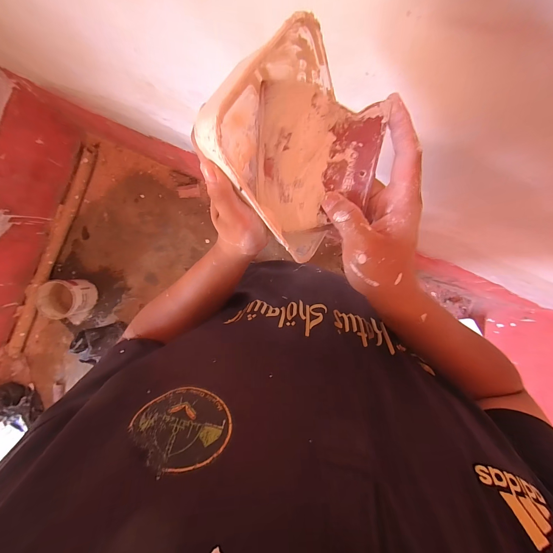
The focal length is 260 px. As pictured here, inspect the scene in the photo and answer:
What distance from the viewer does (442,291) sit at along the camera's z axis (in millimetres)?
1523

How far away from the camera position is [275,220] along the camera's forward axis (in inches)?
10.45

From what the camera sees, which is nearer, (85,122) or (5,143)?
(5,143)

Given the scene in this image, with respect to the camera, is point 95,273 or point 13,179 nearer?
point 13,179

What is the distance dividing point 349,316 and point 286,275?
0.401 ft

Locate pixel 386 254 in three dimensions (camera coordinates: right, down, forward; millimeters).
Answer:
(89, -18, 212)

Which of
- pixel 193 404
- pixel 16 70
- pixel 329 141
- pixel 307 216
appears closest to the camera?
pixel 193 404

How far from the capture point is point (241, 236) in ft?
0.836

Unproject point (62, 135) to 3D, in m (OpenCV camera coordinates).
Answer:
(-1.007, -0.664, 1.248)

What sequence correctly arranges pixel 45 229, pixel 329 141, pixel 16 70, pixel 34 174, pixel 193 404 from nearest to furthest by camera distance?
1. pixel 193 404
2. pixel 329 141
3. pixel 16 70
4. pixel 34 174
5. pixel 45 229

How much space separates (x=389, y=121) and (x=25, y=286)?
175.7 centimetres

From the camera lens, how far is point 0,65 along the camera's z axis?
2.926ft

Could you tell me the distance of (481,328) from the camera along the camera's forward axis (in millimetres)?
1416

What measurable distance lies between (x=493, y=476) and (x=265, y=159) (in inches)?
11.13

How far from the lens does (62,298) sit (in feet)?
4.321

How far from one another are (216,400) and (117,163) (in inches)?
61.17

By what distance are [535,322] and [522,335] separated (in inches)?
3.26

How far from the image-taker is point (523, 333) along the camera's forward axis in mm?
1215

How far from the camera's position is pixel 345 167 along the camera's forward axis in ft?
0.741

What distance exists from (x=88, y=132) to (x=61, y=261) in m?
0.679

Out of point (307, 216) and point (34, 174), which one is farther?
point (34, 174)

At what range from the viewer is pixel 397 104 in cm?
19.8

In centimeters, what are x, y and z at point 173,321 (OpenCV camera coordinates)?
(-13.0, 5.7, 33.5)
